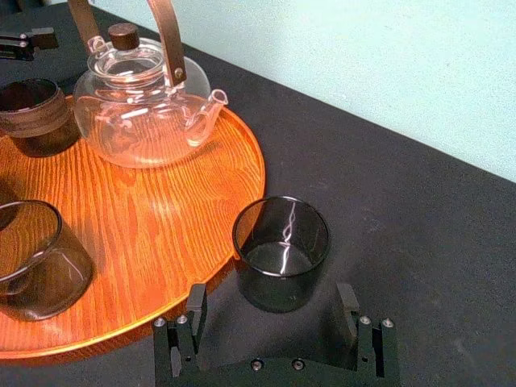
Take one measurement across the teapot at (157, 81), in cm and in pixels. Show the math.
True span ≈ 12.9 cm
Edge pixels: (75, 85), (207, 79)
Span in the image = √((207 − 75)² + (85 − 79)²) = 132 px
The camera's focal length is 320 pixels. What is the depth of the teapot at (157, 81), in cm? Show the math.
Distance = focal length × true span ÷ span in the image = 320 × 12.9 ÷ 132 = 31.3 cm
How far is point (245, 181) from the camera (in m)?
0.319
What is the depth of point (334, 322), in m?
0.227
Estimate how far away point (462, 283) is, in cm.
24.6
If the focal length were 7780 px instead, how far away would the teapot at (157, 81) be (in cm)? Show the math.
Distance = focal length × true span ÷ span in the image = 7780 × 12.9 ÷ 132 = 760.3 cm
